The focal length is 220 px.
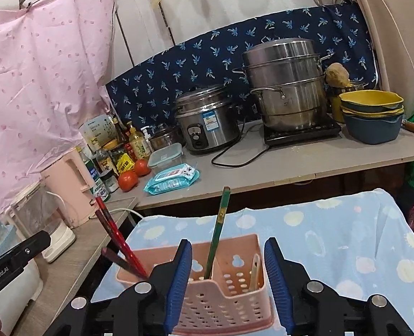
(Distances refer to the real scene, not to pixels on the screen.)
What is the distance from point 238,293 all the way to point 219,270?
68 mm

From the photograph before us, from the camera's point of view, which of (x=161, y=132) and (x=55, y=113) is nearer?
(x=55, y=113)

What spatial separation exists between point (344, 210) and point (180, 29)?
1.17 m

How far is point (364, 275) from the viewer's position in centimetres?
25.4

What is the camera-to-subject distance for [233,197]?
63.7 centimetres

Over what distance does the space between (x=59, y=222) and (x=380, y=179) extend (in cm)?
111.2

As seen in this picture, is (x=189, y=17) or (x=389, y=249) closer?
(x=389, y=249)

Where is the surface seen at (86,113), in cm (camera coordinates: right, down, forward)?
(-66.9, -31.5, 106.8)

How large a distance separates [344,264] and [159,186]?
23.31 inches

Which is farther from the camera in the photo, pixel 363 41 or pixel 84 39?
pixel 84 39

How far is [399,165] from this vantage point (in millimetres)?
552

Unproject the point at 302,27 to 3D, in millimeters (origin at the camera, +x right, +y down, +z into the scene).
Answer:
(423, -687, 826)

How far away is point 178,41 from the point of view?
1.09 metres

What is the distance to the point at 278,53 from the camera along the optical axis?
2.015 ft

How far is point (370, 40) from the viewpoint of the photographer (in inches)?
26.99

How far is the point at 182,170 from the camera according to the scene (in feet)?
2.47

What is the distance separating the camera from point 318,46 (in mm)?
850
